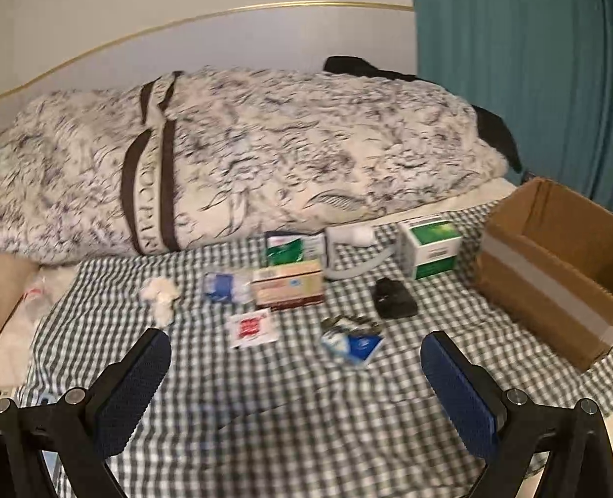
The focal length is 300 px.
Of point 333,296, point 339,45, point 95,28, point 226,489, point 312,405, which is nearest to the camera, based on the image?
point 226,489

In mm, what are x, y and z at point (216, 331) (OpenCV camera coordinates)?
(-134, 124, 433)

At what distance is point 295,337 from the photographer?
42.1 centimetres

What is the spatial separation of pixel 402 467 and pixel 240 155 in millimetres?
606

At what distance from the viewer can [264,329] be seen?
431 millimetres

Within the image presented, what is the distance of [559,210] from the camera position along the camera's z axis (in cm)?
46.4

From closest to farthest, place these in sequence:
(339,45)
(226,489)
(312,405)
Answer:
(226,489), (312,405), (339,45)

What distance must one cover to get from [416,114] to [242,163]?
1.573 ft

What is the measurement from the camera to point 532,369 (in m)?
0.32

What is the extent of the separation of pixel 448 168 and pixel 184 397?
0.72 meters

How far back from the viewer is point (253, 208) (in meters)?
0.58

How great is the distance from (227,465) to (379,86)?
937 millimetres

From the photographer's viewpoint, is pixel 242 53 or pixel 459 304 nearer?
pixel 459 304

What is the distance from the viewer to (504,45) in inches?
41.78

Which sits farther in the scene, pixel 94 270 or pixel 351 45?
pixel 351 45

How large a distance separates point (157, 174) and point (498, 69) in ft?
5.38

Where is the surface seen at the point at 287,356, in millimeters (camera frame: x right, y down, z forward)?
(-25, 144, 391)

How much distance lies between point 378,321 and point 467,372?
14.57 inches

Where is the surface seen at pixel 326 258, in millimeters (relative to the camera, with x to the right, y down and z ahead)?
(33, 16, 499)

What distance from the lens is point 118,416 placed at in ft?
0.21

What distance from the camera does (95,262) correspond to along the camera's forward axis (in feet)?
1.86

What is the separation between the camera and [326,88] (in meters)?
0.76

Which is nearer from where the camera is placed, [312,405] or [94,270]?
[312,405]
